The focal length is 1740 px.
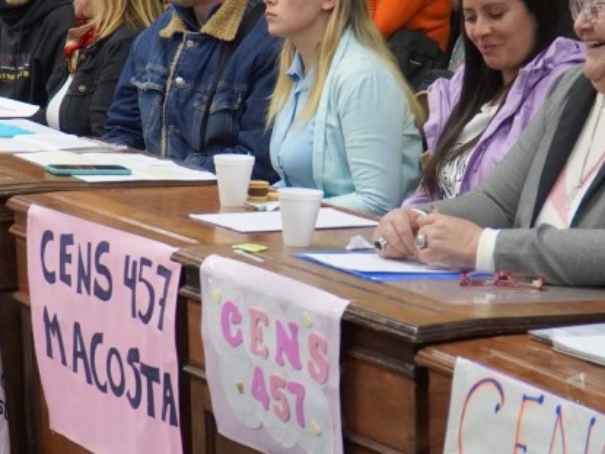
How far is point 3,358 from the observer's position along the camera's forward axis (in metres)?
3.33

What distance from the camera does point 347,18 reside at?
146 inches

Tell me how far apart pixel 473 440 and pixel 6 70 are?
127 inches

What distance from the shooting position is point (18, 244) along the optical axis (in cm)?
328

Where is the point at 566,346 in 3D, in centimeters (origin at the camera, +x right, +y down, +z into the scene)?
(33, 15, 219)

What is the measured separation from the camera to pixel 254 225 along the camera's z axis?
2.97 m

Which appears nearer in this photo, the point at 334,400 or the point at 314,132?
the point at 334,400

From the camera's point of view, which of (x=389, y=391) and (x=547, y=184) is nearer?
(x=389, y=391)

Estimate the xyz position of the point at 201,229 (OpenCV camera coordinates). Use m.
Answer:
(-0.17, 0.00, 2.94)

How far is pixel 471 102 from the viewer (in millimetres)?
3532

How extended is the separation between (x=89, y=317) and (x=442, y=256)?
2.28ft

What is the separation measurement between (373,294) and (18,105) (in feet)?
7.46

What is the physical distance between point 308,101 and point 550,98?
79cm

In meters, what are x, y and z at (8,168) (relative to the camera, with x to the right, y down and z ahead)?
(-0.59, -0.12, 3.51)

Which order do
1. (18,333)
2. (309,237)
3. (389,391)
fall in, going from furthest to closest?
(18,333) → (309,237) → (389,391)

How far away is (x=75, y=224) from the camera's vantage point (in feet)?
9.94

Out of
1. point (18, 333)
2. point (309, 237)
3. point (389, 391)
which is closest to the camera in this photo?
point (389, 391)

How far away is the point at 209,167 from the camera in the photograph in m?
4.01

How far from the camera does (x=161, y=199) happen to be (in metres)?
3.27

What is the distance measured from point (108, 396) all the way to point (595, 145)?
930 mm

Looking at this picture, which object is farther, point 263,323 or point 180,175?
point 180,175

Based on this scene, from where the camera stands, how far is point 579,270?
2.58 m

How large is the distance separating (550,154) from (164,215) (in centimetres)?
69
